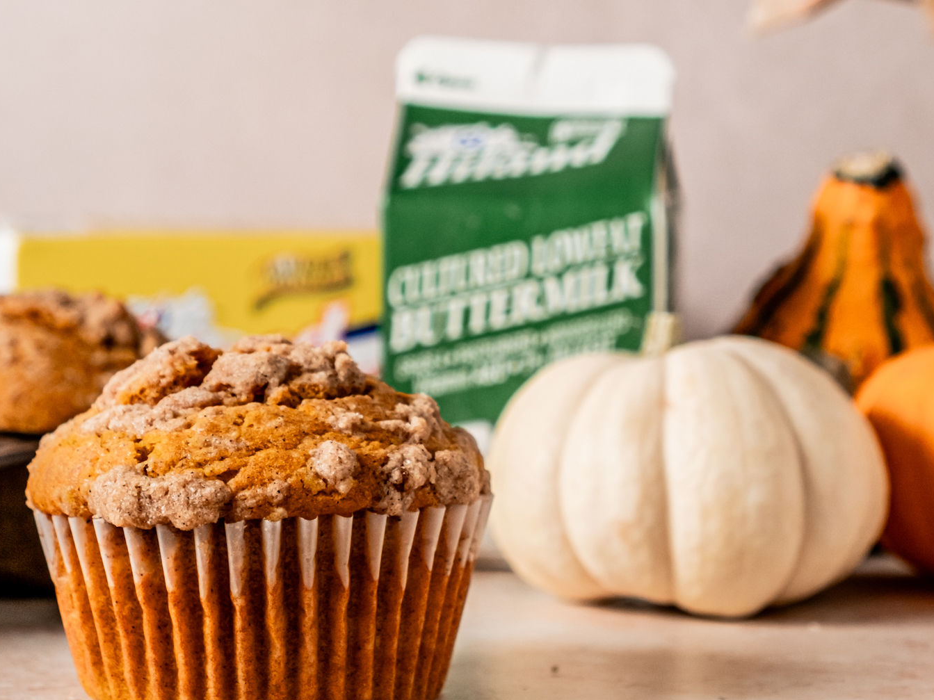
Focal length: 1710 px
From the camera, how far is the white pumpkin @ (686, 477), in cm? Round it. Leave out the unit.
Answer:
33
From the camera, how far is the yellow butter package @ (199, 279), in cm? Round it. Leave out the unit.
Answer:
44
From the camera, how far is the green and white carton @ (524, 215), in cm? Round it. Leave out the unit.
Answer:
42
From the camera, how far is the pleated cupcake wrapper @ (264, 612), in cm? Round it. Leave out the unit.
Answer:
27
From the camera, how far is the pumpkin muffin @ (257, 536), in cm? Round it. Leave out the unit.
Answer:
27
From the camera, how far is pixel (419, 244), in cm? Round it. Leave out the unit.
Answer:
42
